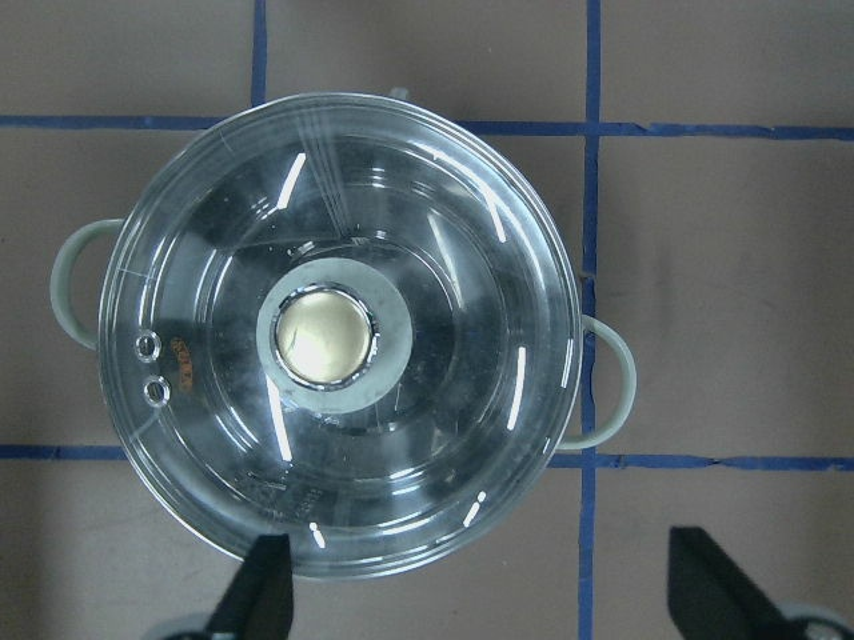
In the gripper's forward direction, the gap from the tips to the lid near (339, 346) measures 9.2 centimeters.
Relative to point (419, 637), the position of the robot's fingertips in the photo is higher.
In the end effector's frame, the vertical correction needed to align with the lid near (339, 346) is 3.9 centimeters up.
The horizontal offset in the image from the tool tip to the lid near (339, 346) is 4.9 centimeters to the left.
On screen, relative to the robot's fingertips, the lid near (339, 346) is higher.
